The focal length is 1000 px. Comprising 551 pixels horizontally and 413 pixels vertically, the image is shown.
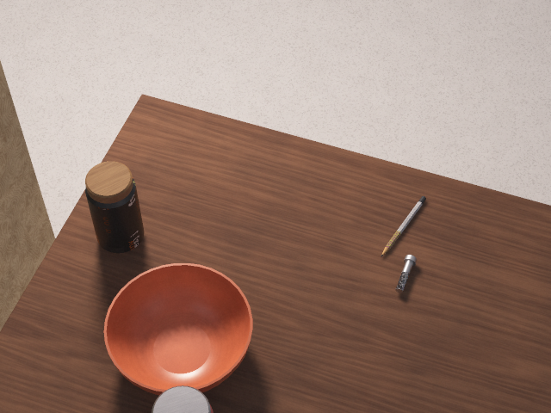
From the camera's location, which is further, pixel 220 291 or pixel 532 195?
pixel 532 195

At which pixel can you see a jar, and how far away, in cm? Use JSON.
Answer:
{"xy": [114, 206], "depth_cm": 121.1}

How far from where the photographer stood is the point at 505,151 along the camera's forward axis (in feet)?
7.41

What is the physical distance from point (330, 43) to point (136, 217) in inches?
51.72

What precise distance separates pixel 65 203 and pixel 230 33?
0.63m

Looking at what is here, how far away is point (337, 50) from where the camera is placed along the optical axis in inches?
96.44

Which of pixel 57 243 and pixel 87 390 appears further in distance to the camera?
pixel 57 243

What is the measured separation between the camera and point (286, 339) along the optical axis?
1.22 meters

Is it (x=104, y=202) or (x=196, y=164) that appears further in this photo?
(x=196, y=164)

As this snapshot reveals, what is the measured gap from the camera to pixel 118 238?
1263 mm

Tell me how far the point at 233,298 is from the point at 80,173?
1.10m

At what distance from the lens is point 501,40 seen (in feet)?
8.11

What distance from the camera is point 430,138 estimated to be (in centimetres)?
228.2

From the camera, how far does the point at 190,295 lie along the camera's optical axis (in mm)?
1235

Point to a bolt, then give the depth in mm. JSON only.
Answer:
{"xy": [405, 272], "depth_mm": 1264}

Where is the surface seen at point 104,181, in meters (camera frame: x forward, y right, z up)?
(1.210, -0.206, 0.030)

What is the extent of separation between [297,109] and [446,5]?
1.711 ft

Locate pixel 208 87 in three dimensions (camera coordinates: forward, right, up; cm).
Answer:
(237.6, -15.8, 28.2)

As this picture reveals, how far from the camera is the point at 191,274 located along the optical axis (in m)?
1.22
